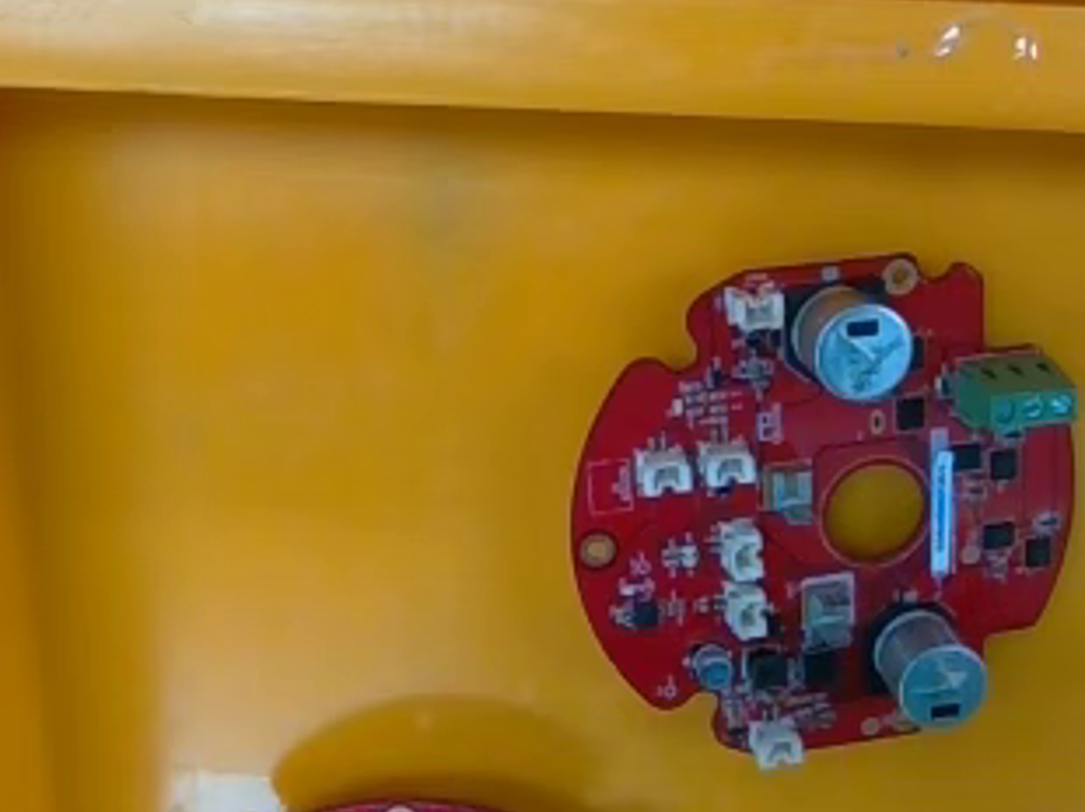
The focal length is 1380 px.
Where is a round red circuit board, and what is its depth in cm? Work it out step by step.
Pixel: (670, 509)
Opposite edges: (622, 675), (989, 350)
Apparent span = √((989 - 622)² + (675 - 350)²) = 490 px
True span ≈ 8.6 cm
Distance = focal length · true span / apparent span = 1380 · 8.6 / 490 = 24.2 cm
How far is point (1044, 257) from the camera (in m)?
0.238
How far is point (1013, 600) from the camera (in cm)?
25.3
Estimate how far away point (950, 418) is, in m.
0.241
